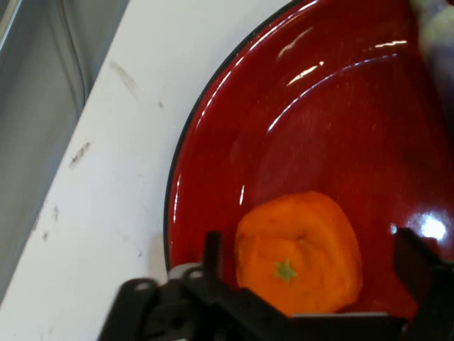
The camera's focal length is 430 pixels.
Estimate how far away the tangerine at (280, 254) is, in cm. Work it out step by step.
Physical size ≈ 6.2 cm
Opposite edges: (235, 259), (359, 248)
Size in pixels = √((359 - 235)² + (259 - 248)²) = 124 px
Depth = focal length × physical size / size in pixels = 430 × 6.2 / 124 = 21.5 cm
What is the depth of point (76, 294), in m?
0.264
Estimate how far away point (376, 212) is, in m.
0.227
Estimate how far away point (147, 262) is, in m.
0.256
